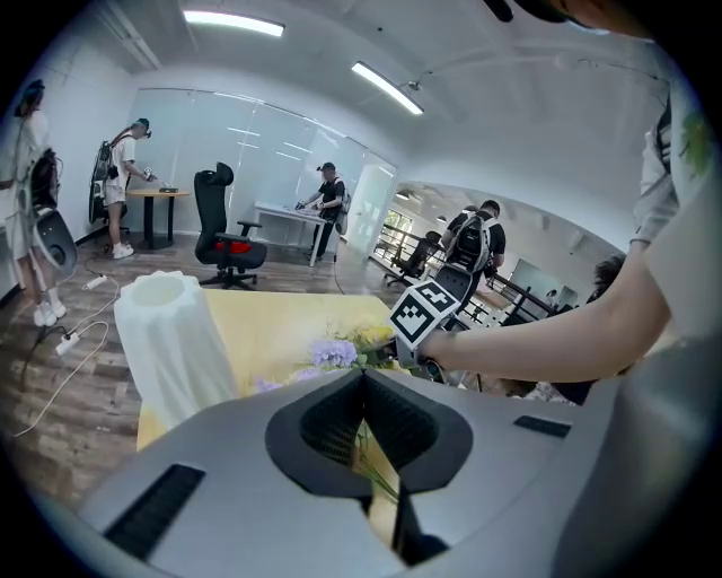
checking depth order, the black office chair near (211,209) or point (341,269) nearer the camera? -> The black office chair near (211,209) is nearer.
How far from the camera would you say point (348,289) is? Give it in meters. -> Depth: 2.58 m.
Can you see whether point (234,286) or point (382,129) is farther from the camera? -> The more distant is point (382,129).
